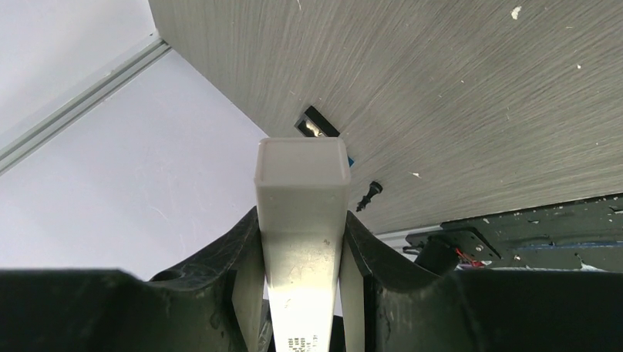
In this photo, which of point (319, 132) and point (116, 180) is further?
point (116, 180)

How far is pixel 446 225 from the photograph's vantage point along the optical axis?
552mm

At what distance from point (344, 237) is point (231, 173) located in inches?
29.81

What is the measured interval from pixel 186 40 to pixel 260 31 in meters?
0.294

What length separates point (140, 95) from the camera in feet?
2.749

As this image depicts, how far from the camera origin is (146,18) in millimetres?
772

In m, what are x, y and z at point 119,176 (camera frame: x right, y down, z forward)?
(-0.454, 0.002, 0.779)

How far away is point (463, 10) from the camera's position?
0.912ft

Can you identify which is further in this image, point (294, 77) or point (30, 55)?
point (30, 55)

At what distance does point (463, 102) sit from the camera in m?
0.348

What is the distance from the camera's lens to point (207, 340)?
6.3 centimetres

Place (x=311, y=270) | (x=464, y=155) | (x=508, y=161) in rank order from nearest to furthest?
(x=311, y=270) < (x=508, y=161) < (x=464, y=155)

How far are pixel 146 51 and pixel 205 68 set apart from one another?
0.218m

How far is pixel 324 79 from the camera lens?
1.581 feet

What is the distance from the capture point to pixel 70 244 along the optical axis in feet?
2.364

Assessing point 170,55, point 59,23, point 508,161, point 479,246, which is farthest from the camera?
point 170,55

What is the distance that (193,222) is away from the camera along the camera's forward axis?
0.795 meters

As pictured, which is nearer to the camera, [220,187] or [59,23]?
[59,23]

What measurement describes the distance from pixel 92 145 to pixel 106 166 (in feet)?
0.204

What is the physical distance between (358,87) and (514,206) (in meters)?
0.248

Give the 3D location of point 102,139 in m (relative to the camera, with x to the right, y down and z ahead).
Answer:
(-0.502, -0.089, 0.791)

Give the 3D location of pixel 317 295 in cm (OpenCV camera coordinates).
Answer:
(0.2, 4.9, 13.6)

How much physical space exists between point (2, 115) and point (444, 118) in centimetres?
84.1
